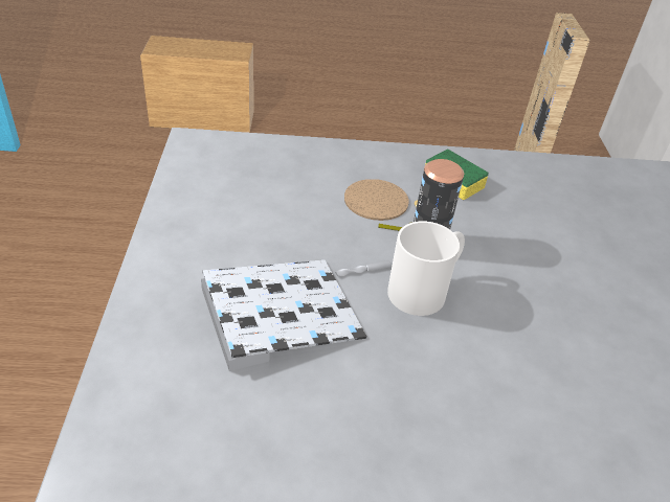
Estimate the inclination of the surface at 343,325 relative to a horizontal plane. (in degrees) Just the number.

9

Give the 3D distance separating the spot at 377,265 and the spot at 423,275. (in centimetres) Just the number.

11.1

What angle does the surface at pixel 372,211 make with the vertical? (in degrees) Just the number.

89

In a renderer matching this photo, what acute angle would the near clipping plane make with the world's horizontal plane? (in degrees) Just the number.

48

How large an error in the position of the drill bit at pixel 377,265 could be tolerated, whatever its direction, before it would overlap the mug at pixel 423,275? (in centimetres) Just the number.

1.8

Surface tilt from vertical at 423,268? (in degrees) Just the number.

0

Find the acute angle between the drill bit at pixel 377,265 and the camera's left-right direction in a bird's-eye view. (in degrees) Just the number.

19

